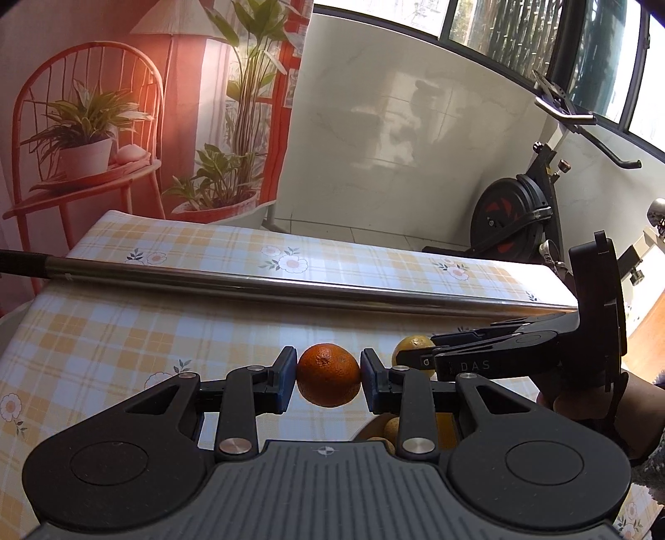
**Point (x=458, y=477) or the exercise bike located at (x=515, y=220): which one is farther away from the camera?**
The exercise bike located at (x=515, y=220)

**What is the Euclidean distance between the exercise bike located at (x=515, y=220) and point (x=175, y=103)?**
Approx. 50.3 in

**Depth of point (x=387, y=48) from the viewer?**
Approx. 39.7 in

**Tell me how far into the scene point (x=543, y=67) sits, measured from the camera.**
Approx. 45.2 in

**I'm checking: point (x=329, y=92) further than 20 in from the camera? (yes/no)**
Yes

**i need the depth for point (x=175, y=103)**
Approx. 25.6 in

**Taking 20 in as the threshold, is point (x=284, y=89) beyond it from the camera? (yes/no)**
Yes

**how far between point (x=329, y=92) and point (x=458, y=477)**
Approx. 53.1 in

